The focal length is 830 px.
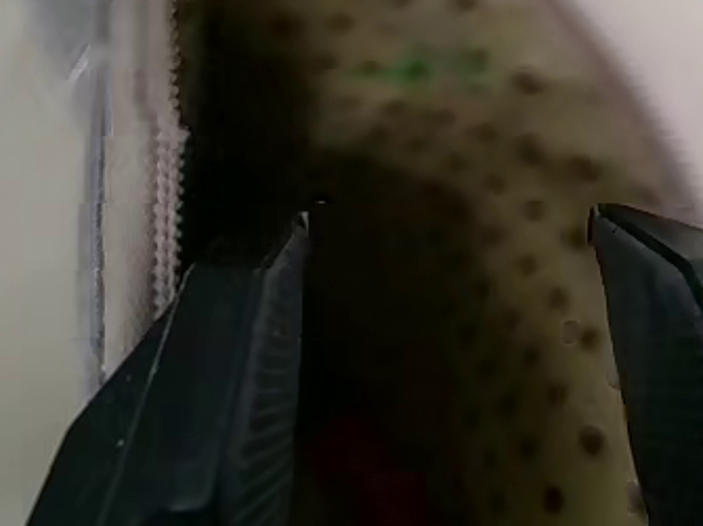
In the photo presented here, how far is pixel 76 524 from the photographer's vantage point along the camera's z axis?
6.3cm

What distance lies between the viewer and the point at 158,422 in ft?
0.217

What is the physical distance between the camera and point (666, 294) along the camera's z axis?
0.250 feet

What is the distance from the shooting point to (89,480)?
6.4cm

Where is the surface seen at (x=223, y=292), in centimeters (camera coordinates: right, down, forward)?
(-1.1, 0.2, 7.6)

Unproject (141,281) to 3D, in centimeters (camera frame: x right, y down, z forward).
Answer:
(-2.2, 0.2, 8.9)

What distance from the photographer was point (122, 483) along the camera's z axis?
64 mm

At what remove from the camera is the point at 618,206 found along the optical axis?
0.097 meters

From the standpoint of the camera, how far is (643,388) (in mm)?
85

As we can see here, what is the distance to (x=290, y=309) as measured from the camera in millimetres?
85

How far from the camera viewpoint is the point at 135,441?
65mm
